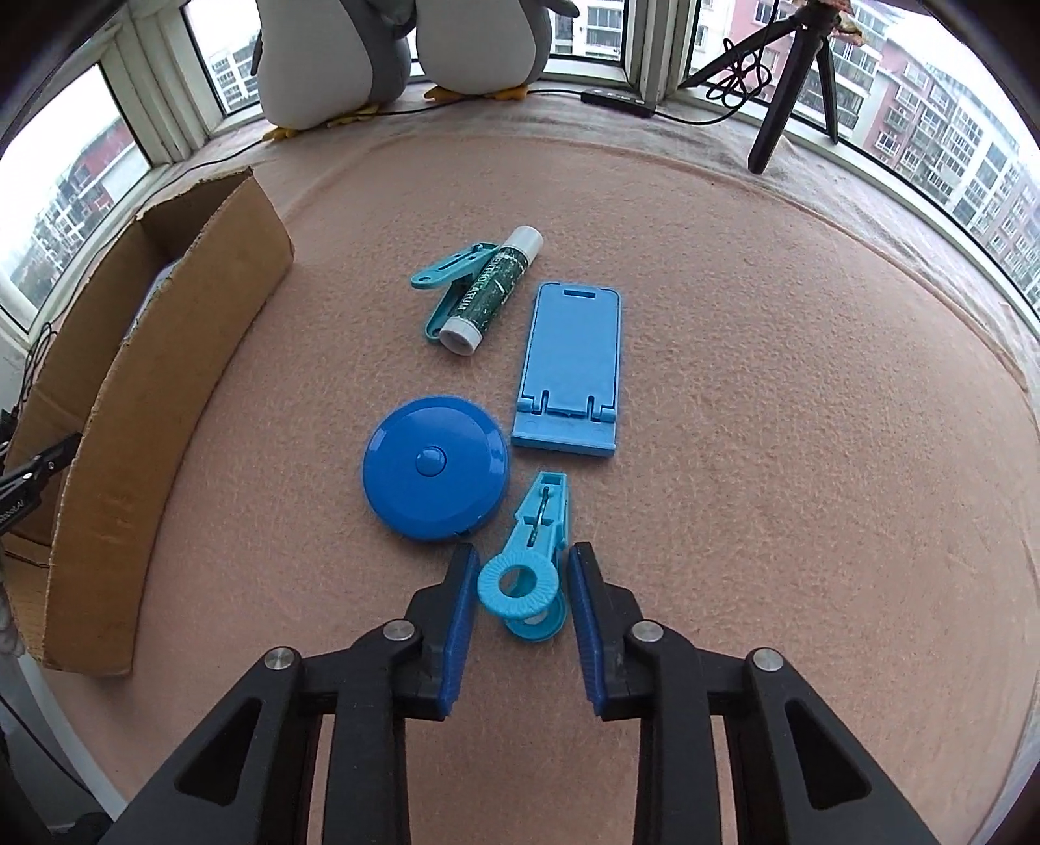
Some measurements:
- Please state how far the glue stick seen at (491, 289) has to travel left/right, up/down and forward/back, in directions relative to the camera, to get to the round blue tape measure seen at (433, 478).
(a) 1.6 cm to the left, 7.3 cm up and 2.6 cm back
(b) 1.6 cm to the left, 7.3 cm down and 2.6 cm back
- (b)
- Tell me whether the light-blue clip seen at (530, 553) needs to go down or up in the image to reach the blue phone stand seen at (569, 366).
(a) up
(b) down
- (a)
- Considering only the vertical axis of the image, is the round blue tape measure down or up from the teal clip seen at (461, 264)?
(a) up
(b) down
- (b)
